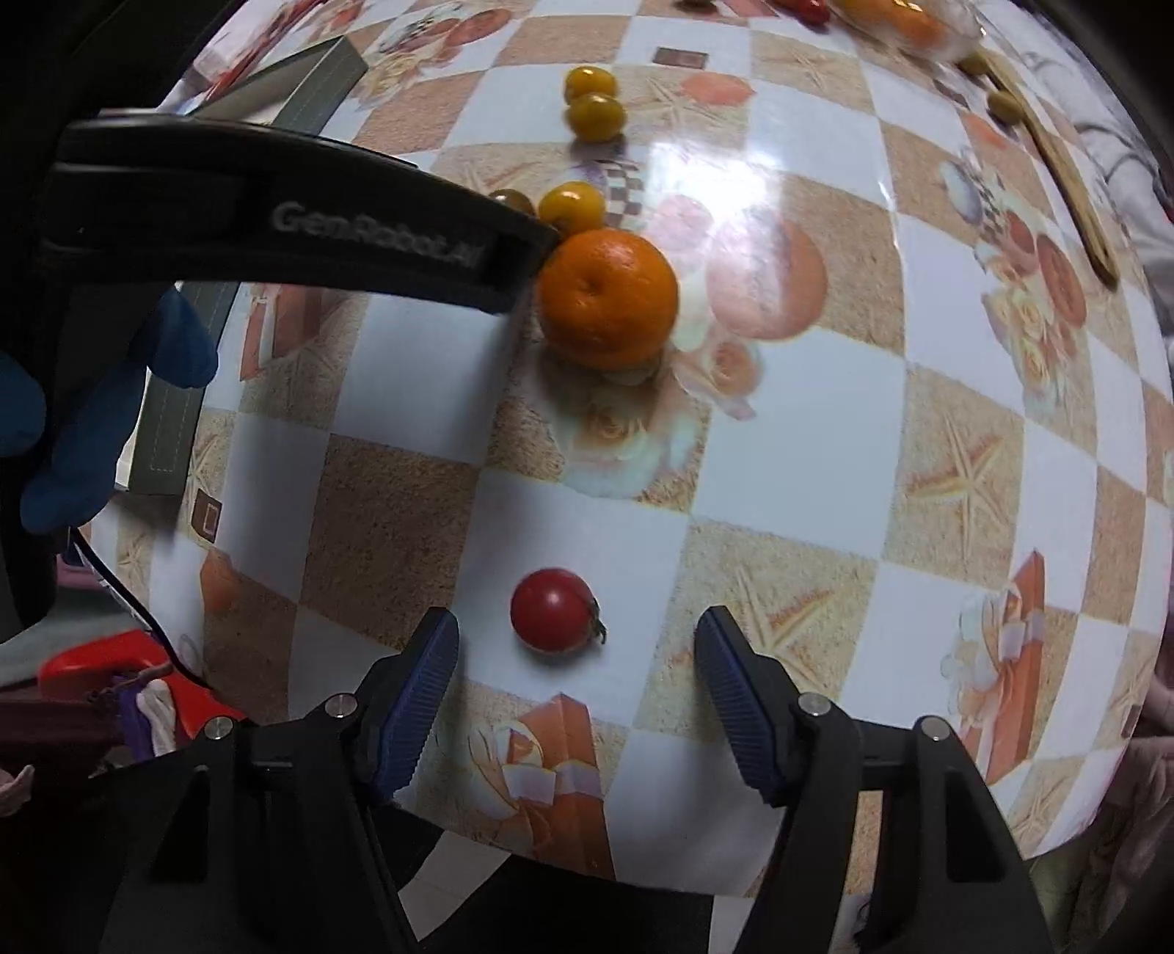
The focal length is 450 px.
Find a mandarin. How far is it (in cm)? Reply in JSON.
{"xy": [609, 293], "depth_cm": 10.0}
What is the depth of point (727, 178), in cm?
12.5
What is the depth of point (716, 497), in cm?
12.4
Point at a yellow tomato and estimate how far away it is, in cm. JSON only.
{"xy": [572, 207], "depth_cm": 11.7}
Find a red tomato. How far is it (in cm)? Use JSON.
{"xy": [552, 607], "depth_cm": 11.1}
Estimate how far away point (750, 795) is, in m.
0.11
